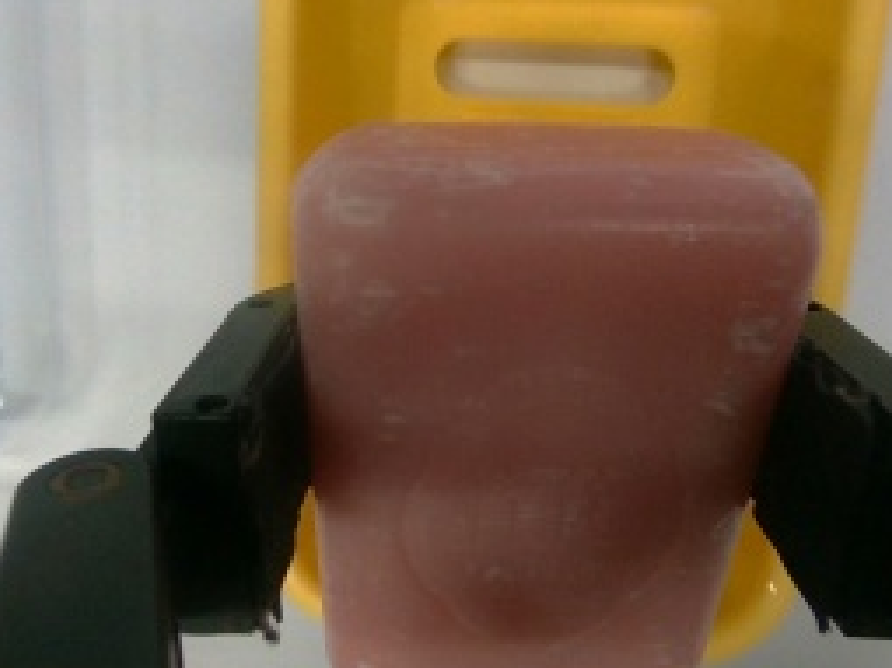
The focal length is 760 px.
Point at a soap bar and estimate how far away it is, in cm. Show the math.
Location: (554, 414)
Edge pixels: (313, 412), (771, 412)
Apparent size = 771 - 313 = 458 px
Real size ≈ 4.4 cm
Distance = focal length * real size / apparent size = 760 * 4.4 / 458 = 7.3 cm
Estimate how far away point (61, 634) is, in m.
0.05
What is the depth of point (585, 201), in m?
0.07
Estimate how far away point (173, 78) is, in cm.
15.5
